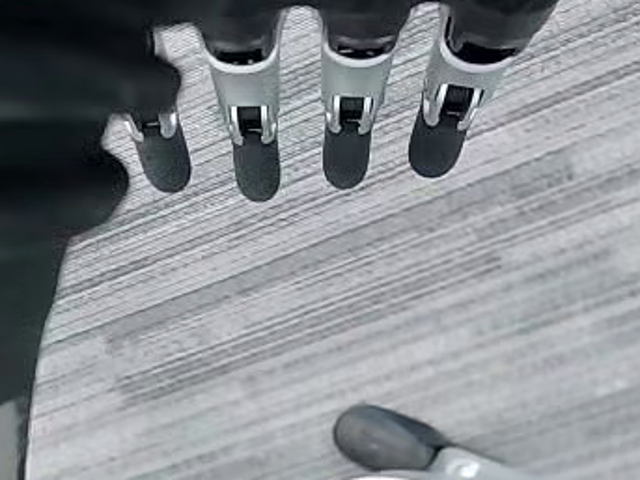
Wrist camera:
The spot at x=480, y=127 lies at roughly 60.5 centimeters from the camera.
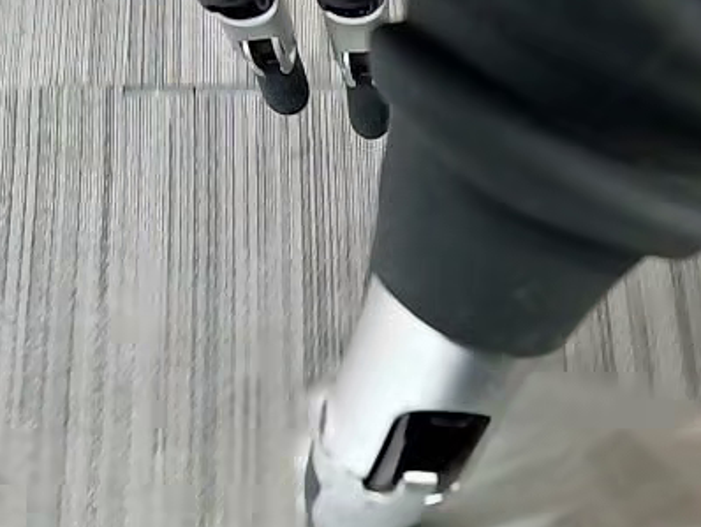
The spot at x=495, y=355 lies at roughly 7.2 centimeters from the camera.
